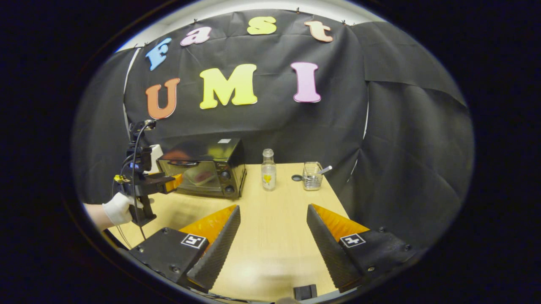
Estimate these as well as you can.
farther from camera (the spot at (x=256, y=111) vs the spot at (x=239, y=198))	The spot at (x=256, y=111)
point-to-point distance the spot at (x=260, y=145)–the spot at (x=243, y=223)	0.551 meters
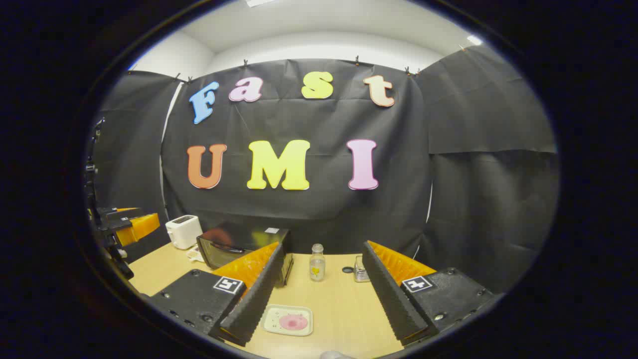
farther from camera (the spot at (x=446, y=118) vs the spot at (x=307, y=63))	The spot at (x=307, y=63)
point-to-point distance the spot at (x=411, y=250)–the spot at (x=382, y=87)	1.263 meters
